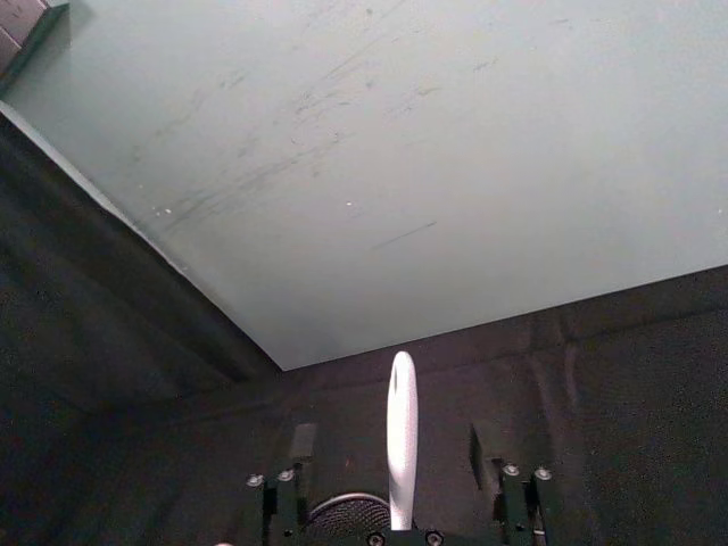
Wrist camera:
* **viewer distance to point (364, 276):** 81.1 cm
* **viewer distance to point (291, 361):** 104.0 cm
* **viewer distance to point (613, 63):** 50.5 cm
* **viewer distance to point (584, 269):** 69.4 cm
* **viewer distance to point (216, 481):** 45.5 cm
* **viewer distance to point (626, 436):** 27.0 cm
